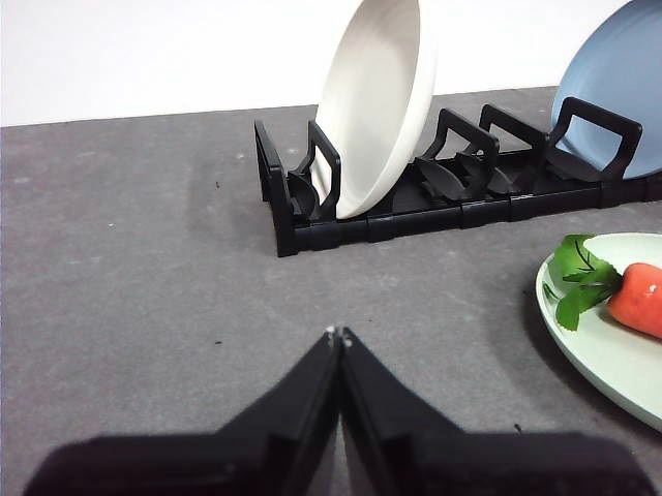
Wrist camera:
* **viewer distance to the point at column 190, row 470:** 5.2 cm
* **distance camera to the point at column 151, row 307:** 33.3 cm
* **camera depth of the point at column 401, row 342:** 30.2 cm
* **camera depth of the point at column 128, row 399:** 26.7 cm
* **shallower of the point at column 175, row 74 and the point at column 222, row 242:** the point at column 222, row 242
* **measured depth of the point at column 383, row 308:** 33.1 cm
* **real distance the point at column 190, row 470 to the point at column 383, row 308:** 28.4 cm
